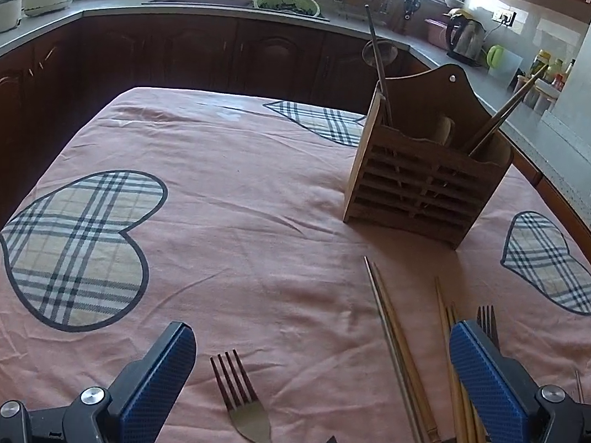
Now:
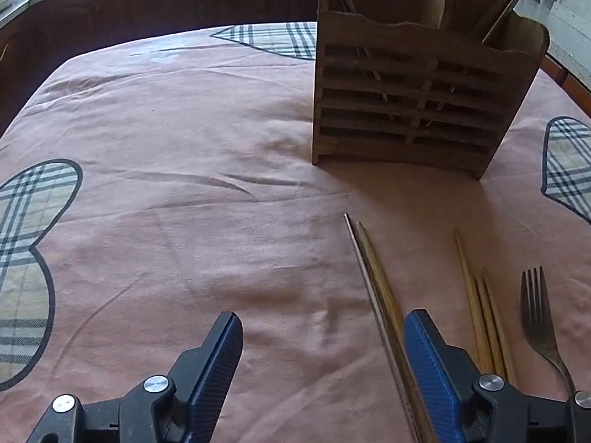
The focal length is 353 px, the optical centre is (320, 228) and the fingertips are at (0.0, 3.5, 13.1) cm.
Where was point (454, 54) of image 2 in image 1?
[450, 162]
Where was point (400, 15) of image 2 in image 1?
[421, 132]
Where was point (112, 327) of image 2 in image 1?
[200, 299]
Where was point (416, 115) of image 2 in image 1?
[419, 199]
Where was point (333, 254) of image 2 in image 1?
[355, 279]
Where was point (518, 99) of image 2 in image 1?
[487, 195]
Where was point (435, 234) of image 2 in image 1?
[422, 278]
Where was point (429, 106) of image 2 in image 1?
[428, 194]
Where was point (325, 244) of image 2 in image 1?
[351, 273]
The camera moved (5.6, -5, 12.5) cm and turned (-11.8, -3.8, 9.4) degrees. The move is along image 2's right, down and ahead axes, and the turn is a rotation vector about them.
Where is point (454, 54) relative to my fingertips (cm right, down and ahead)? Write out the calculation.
Same point in image 1: (450, 162)
Lens distortion: too large to triangulate
Depth by eye ≈ 21.7 cm
Right of the camera ≈ 9.6 cm
Down from the camera ≈ -12.4 cm
Offset = (right, down, depth) − fingertips = (9.6, -12.4, 21.7) − (0.0, 3.5, 13.1) = (9.6, -15.9, 8.6) cm
Would the fingertips close on that exact spot? no
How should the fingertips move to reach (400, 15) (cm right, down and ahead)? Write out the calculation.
Same point in image 1: (421, 132)
Lens distortion: too large to triangulate
Depth by eye ≈ 24.8 cm
Right of the camera ≈ 6.6 cm
Down from the camera ≈ -17.6 cm
Offset = (right, down, depth) − fingertips = (6.6, -17.6, 24.8) − (0.0, 3.5, 13.1) = (6.6, -21.1, 11.7) cm
Would the fingertips close on that exact spot? no
